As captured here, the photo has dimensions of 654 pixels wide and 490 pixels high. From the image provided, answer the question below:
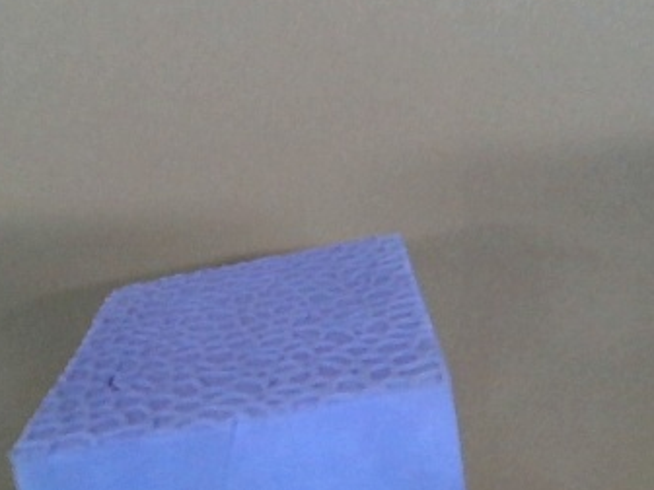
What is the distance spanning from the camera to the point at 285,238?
0.634 ft

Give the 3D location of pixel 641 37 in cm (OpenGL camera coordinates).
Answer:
(7.9, 5.2, -18.6)

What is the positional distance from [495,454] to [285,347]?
0.118 metres

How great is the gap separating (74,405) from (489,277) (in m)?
0.122

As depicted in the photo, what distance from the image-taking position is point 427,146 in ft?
0.625

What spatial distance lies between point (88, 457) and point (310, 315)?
4.7 centimetres

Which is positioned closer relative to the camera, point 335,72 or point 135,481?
point 135,481

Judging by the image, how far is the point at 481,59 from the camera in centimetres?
18.6

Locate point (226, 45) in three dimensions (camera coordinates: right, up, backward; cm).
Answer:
(-2.3, 4.7, -17.9)

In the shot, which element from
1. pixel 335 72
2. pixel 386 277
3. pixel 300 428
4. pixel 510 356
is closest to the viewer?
pixel 300 428

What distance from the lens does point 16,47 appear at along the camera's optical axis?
0.177 metres

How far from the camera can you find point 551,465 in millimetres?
219

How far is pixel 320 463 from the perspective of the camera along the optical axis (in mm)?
105

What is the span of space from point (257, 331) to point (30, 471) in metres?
0.044

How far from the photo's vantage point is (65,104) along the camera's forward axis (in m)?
0.180

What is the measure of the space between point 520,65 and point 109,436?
5.32 inches

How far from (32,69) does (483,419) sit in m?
0.150

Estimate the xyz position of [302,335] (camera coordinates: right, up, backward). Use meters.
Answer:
(-0.004, -0.015, -0.126)

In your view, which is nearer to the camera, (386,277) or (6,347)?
(386,277)

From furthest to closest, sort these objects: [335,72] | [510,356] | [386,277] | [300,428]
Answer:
[510,356], [335,72], [386,277], [300,428]

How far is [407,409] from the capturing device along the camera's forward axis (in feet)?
0.338

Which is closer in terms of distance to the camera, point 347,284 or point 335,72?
point 347,284

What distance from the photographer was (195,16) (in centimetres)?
17.6
